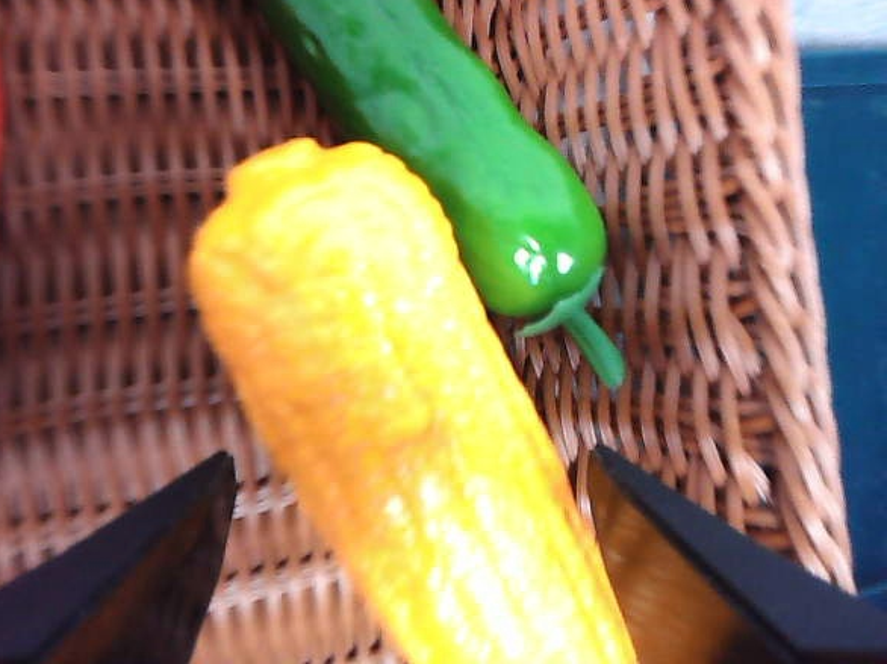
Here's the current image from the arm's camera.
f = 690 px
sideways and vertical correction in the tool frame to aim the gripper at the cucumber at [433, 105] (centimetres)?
0.3 centimetres right, 6.0 centimetres up
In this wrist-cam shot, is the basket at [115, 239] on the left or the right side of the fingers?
left
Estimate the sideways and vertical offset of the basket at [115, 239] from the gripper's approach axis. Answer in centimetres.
6.5 centimetres left, 3.1 centimetres up
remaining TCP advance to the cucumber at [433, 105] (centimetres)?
~3.6 centimetres
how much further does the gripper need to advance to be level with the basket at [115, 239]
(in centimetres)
~3.9 centimetres
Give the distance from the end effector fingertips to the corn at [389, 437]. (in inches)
~0.6 inches
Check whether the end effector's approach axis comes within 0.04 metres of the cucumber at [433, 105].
no
